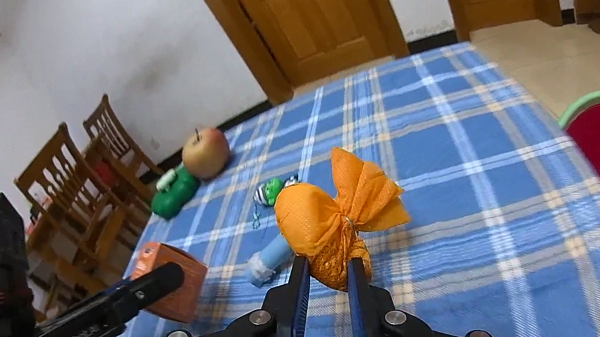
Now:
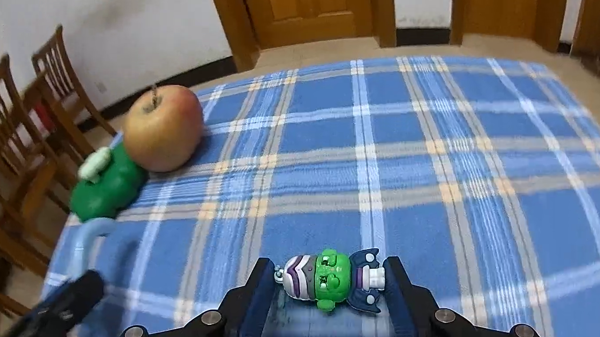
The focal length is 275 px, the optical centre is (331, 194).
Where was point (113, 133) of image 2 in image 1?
hidden
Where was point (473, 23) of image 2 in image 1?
[476, 19]
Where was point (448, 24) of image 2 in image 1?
[452, 26]
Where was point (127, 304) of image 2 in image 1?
[186, 244]
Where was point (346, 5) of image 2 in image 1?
[358, 32]
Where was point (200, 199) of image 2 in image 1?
[227, 186]
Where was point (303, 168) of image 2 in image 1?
[277, 158]
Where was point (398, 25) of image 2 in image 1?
[407, 39]
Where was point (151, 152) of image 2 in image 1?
[199, 166]
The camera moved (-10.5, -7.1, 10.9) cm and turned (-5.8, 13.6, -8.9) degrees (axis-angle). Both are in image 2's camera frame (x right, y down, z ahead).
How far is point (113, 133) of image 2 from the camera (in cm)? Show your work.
Same point in image 1: hidden, so can't triangulate
Depth ≈ 139.7 cm
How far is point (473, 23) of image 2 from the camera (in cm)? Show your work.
Same point in image 1: (476, 19)
Lens distortion: too large to triangulate
Depth ≈ 146.7 cm
